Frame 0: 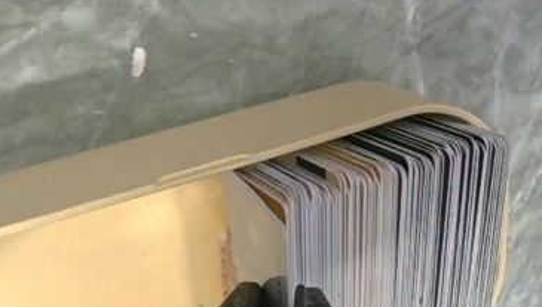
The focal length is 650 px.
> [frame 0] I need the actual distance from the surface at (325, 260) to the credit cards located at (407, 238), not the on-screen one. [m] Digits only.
0.025
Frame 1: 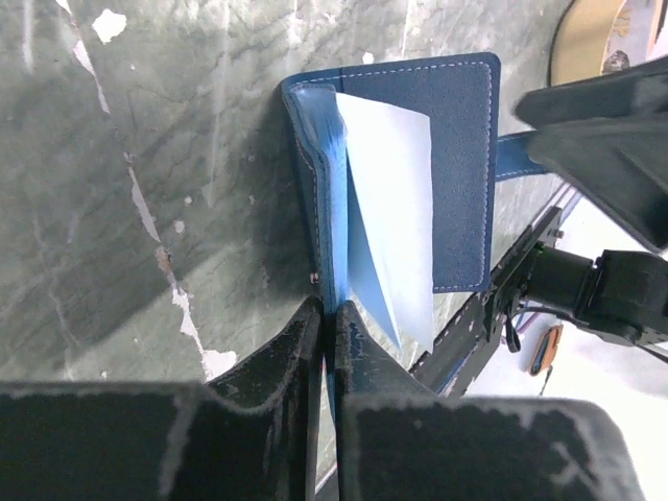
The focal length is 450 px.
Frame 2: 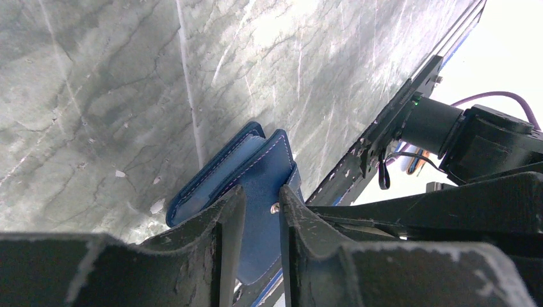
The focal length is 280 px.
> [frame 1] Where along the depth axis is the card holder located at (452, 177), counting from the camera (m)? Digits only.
0.171
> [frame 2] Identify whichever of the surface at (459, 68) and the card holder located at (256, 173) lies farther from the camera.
surface at (459, 68)
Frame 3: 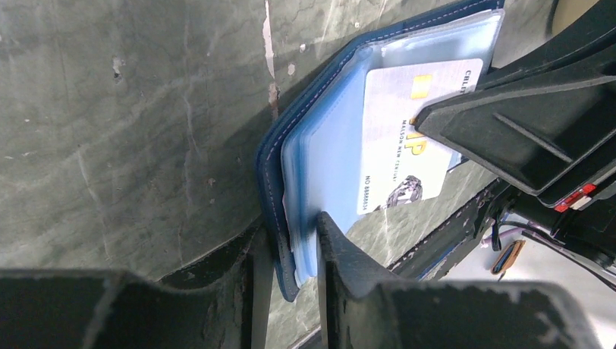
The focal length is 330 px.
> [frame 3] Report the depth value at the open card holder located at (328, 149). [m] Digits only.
0.130
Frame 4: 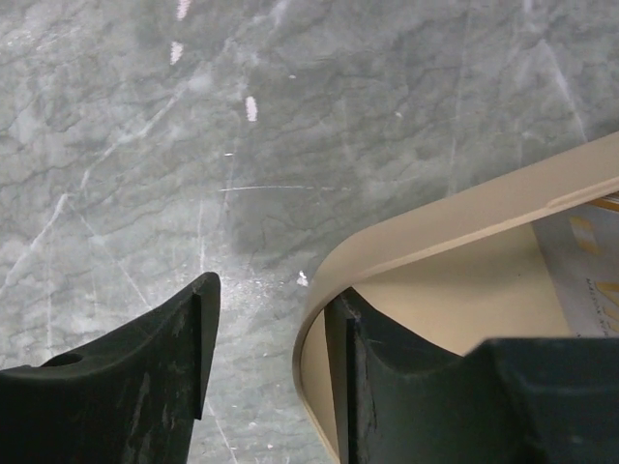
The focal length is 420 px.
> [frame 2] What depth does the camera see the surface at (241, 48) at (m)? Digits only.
0.128
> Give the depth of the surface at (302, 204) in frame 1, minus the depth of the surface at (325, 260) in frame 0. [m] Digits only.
0.028
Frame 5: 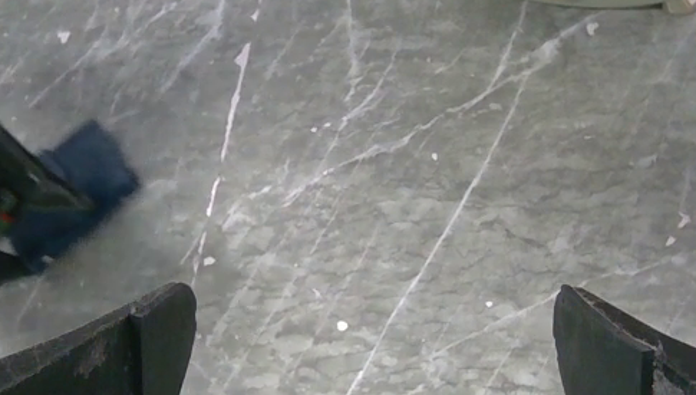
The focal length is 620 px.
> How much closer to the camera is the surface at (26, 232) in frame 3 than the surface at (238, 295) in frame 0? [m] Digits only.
0.042
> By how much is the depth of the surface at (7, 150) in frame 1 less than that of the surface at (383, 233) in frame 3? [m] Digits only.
0.139
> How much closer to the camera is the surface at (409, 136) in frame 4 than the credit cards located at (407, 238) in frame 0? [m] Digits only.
0.025
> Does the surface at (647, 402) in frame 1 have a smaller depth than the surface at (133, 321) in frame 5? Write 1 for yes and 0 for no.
0
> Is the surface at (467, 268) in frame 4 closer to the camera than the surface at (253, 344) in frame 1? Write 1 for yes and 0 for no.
1
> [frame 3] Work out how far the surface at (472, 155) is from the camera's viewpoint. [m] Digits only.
0.166
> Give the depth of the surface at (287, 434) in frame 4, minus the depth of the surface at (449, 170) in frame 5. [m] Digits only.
-0.232
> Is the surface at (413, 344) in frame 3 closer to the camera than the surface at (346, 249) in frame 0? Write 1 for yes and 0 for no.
1
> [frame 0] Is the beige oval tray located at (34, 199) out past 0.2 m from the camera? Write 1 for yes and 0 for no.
0
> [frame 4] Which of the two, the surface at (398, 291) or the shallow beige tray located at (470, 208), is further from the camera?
surface at (398, 291)
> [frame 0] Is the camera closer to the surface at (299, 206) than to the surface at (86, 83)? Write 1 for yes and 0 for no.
1
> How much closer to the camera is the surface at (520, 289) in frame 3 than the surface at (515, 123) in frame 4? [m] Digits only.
0.107
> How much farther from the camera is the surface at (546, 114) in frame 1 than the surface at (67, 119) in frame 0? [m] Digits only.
0.034
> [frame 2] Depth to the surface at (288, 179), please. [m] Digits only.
0.175
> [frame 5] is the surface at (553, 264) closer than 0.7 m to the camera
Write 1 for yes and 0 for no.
1
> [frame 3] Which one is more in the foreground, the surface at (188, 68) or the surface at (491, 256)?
surface at (188, 68)
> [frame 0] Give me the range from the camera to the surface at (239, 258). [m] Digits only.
0.189
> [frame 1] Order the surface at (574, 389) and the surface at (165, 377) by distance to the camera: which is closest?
surface at (165, 377)
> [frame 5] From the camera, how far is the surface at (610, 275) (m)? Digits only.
0.374
